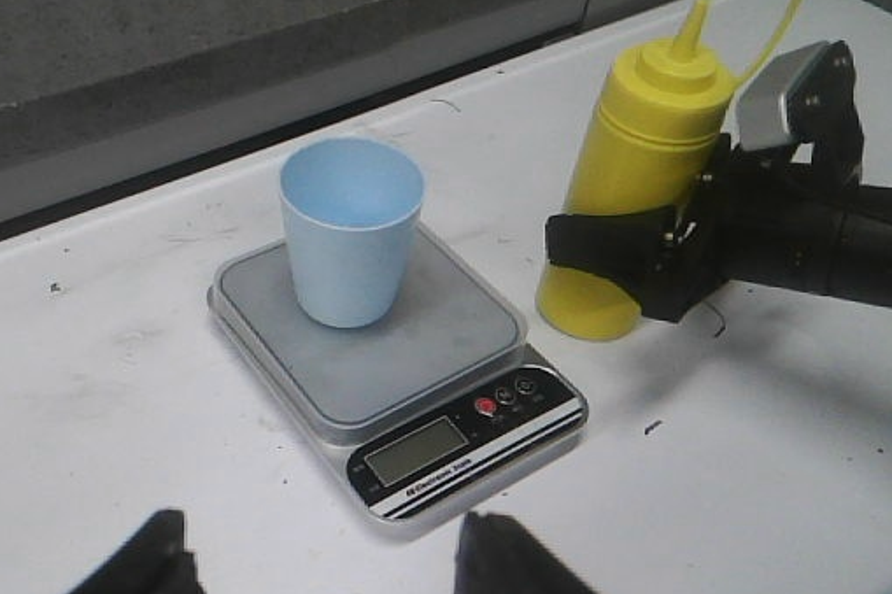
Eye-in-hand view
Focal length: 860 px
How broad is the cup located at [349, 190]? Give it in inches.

approx. 2.5 inches

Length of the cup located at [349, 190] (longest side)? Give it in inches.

approx. 4.0 inches

